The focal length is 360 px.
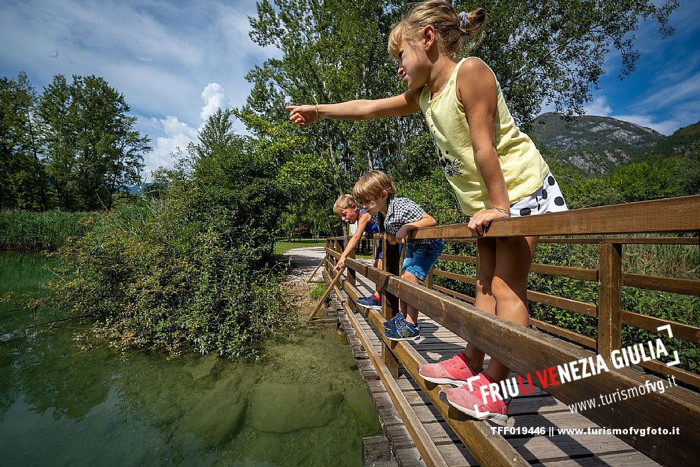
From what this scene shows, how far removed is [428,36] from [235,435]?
5.09 meters

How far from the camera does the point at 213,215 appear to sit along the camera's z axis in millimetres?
9844

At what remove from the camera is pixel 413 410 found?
8.02 feet

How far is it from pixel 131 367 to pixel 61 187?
38.0 metres

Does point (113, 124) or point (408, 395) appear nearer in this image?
point (408, 395)

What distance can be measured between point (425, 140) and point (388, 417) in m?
12.6

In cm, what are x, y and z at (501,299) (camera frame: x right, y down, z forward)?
(60, 26, 141)

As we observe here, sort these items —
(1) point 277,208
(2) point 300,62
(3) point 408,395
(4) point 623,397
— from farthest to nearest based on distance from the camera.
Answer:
(2) point 300,62 → (1) point 277,208 → (3) point 408,395 → (4) point 623,397

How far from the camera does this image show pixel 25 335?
314 inches

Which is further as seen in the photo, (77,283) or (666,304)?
(77,283)

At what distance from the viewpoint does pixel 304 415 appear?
5.10m

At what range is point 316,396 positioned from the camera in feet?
18.3

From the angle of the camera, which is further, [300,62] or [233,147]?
[300,62]

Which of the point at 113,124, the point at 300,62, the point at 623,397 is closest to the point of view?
the point at 623,397

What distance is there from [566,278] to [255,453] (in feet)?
15.5

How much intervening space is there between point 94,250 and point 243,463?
6505mm

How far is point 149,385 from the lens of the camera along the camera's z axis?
5973 millimetres

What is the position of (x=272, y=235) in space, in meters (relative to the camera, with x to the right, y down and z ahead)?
(-2.44, 0.05, 11.23)

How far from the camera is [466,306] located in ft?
5.00

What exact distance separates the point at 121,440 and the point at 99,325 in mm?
4294

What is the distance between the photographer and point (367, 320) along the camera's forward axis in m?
5.66

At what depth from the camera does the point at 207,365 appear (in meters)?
6.64

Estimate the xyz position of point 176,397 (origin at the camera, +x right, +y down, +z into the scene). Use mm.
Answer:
(-2728, 2571, 5617)
